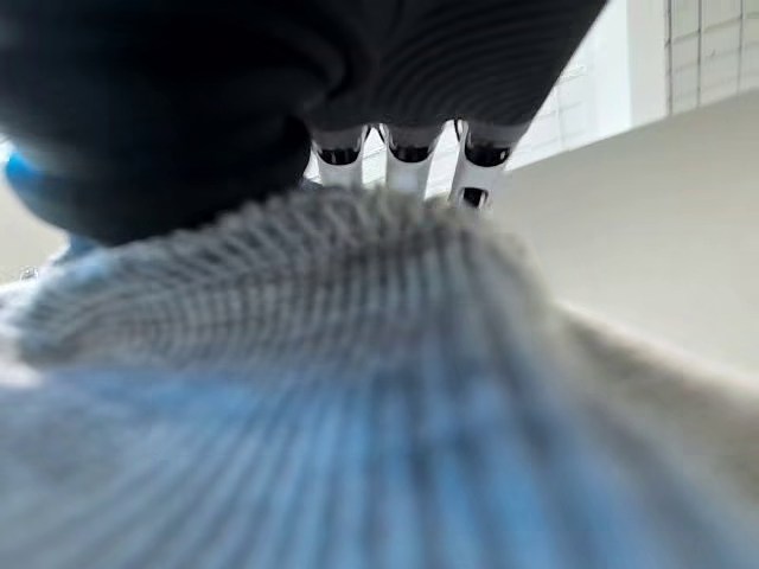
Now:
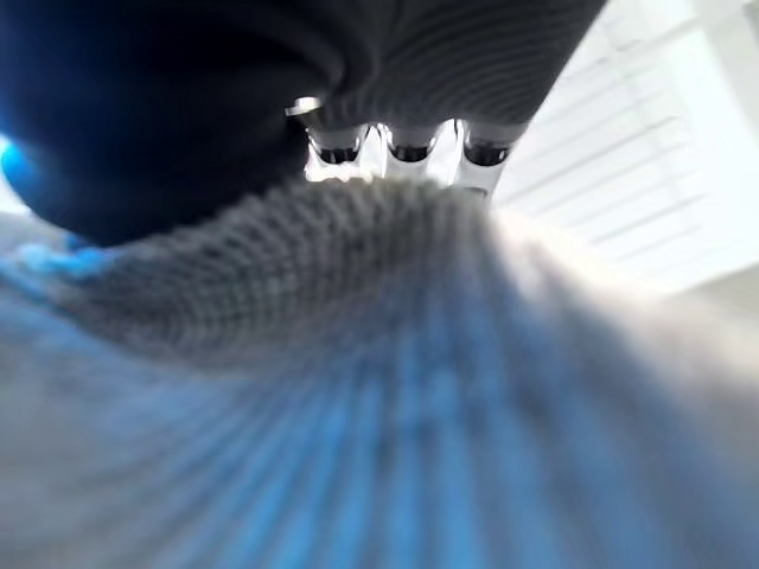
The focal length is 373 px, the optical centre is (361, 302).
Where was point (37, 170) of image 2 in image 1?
on the gripper
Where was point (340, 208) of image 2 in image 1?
moved
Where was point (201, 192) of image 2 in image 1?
on the gripper
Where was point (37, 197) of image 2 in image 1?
on the gripper
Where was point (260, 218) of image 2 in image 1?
moved
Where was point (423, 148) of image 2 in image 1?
on the gripper
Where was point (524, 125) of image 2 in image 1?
on the gripper
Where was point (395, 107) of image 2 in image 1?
on the gripper
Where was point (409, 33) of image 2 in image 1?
on the gripper
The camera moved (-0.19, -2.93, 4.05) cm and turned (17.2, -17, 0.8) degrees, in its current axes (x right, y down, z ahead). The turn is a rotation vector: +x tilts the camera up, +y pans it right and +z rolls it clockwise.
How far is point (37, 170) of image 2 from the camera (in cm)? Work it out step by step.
In image 1: it moves with the camera, so can't triangulate
Estimated depth ≈ 5.8 cm
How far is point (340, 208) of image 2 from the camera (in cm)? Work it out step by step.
In image 1: it moved, so can't triangulate
Estimated depth ≈ 8.2 cm
